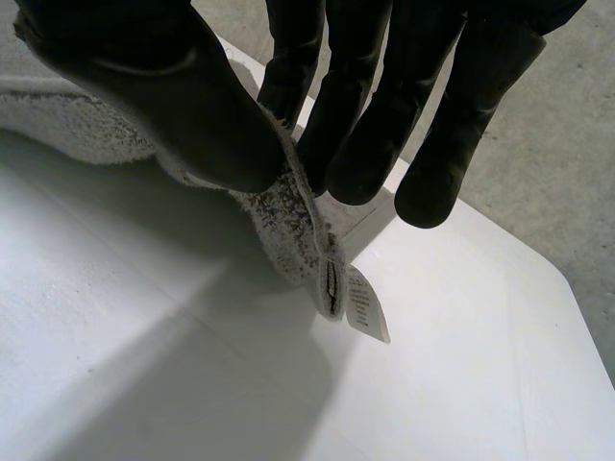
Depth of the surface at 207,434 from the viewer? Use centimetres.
16.2
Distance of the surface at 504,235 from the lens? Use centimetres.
61.0
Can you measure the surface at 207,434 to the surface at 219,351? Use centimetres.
4.1
